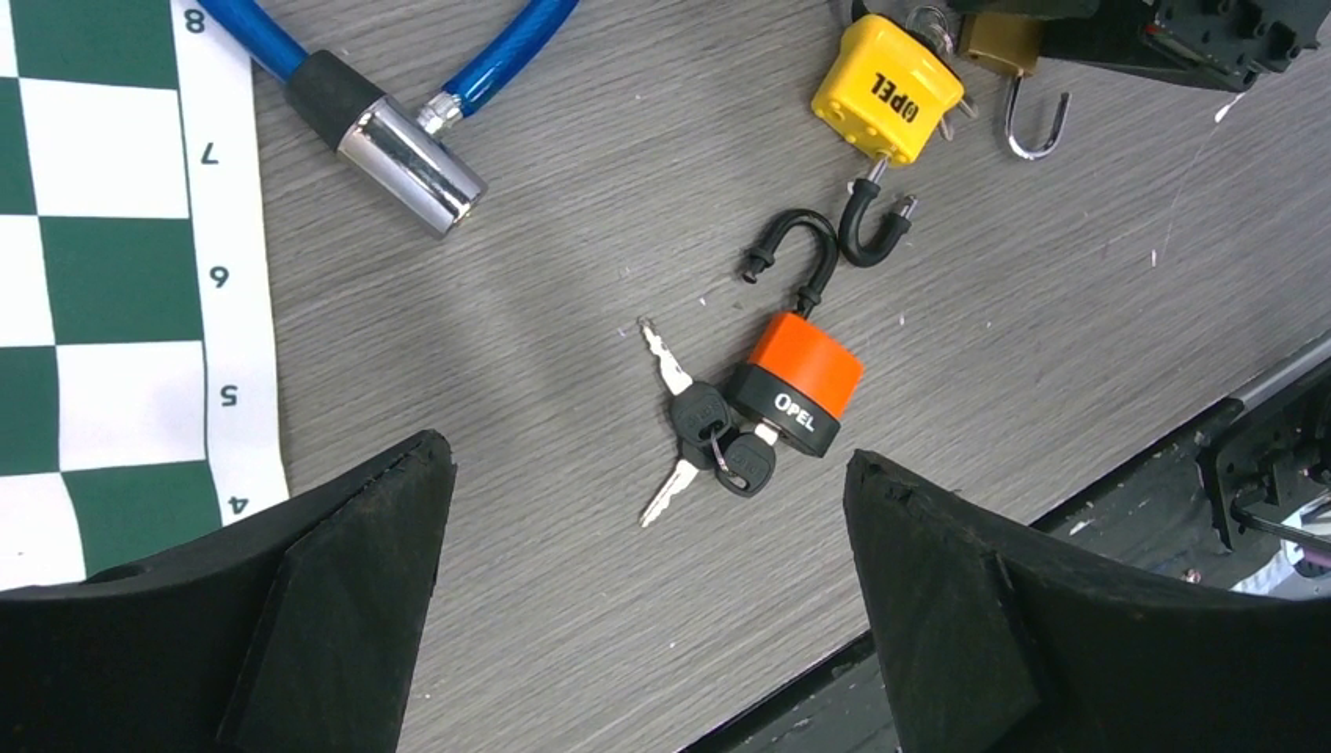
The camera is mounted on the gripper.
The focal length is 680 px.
Operator: I'd like to know the width of the yellow padlock at pixel (889, 90). Give it in cm. A rough figure will do. Use a full sentence.
Robot: The yellow padlock at pixel (889, 90) is roughly 5 cm across.
Operator: What's the depth of the yellow padlock at pixel (889, 90) in this frame, in cm? A rough figure will do. Use a full sentence.
Robot: The yellow padlock at pixel (889, 90) has a depth from the camera of 25 cm.
